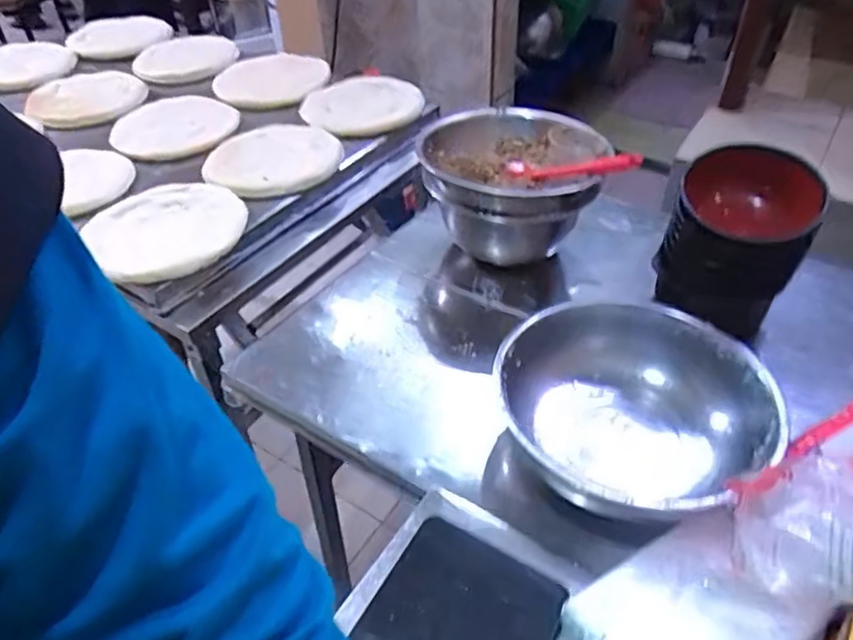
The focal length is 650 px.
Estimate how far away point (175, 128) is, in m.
1.02
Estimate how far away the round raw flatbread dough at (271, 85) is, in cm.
116.6
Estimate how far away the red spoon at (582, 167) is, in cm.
79.4
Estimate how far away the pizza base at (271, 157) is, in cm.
94.8
